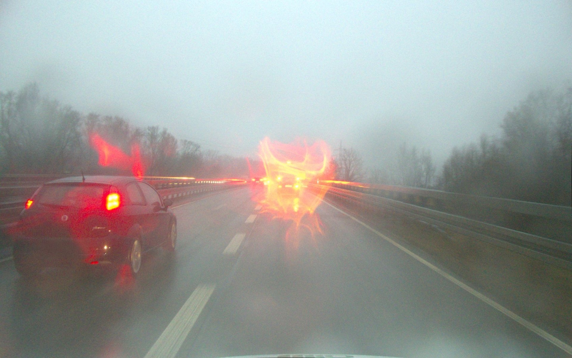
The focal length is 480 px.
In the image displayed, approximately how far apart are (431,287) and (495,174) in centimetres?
1012

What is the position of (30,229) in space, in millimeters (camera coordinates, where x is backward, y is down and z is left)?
(-5402, 575, 2917)

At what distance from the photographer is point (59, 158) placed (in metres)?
5.54

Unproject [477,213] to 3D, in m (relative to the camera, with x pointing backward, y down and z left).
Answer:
(-9.88, 0.73, -3.84)

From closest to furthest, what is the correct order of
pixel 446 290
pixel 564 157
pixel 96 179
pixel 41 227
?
pixel 41 227
pixel 96 179
pixel 446 290
pixel 564 157

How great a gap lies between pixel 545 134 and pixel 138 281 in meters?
14.0

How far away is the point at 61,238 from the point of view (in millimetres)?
5473

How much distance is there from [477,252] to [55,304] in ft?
24.4

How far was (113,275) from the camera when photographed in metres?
6.12

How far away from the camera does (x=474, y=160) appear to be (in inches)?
614

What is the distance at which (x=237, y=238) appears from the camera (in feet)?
37.2

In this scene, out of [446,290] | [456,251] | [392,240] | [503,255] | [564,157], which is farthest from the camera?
[564,157]

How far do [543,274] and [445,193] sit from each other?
3924 mm

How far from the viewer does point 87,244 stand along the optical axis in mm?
5616

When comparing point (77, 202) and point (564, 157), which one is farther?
point (564, 157)

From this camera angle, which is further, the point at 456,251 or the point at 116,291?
the point at 456,251

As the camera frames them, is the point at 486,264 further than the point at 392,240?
No

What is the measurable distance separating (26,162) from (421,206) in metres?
10.7

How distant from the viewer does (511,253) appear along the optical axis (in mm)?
8846

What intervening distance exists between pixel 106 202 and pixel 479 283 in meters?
5.40

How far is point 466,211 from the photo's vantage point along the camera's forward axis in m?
9.95

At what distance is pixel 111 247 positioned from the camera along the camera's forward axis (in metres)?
5.82

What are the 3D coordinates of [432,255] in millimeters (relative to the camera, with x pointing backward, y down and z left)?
(-9585, 1512, -2815)
